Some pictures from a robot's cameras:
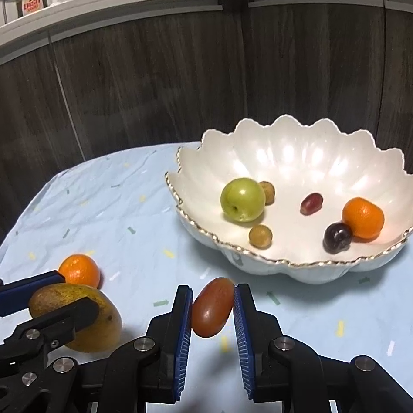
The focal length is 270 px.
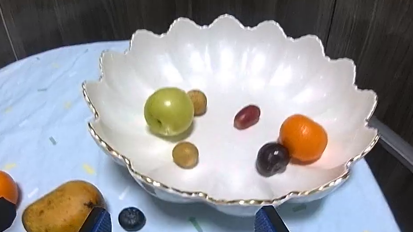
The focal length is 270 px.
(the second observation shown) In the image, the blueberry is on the left.
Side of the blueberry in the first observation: right.
